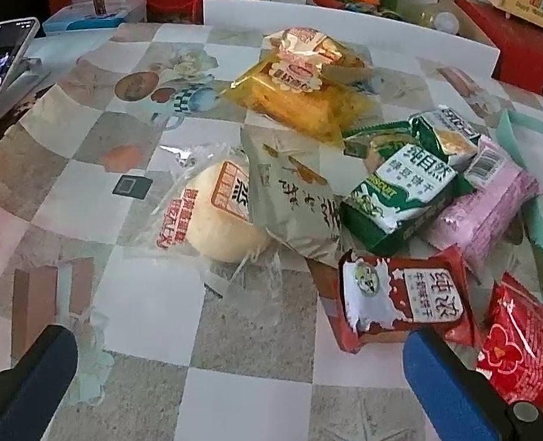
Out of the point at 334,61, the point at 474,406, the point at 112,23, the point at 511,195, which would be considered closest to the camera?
the point at 474,406

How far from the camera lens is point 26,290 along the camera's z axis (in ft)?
0.63

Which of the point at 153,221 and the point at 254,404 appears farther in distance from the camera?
the point at 153,221

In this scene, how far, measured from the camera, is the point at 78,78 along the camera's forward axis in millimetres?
317

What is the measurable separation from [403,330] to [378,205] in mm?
76

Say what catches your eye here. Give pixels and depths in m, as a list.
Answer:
- yellow bag [303, 95]: 0.279 m
- beige packet [296, 201]: 0.207 m
- red-and-white packet [403, 303]: 0.189 m
- pink pack [485, 208]: 0.224 m
- green milk pack [403, 189]: 0.225 m

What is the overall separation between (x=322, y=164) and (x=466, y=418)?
0.23 m

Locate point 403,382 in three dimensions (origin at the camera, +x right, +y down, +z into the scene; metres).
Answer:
(0.071, 0.085, 0.185)

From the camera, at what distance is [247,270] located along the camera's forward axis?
8.55 inches

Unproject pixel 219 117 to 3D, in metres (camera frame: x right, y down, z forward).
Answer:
(-0.043, -0.087, 0.314)

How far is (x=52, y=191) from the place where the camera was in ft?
0.79

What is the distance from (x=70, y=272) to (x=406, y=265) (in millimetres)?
195

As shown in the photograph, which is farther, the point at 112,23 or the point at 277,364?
the point at 112,23

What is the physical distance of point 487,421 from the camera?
6.5cm

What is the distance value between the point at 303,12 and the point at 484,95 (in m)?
0.24

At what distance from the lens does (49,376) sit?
80mm

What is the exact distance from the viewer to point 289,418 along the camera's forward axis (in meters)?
0.17

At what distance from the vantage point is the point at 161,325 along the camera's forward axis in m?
0.19
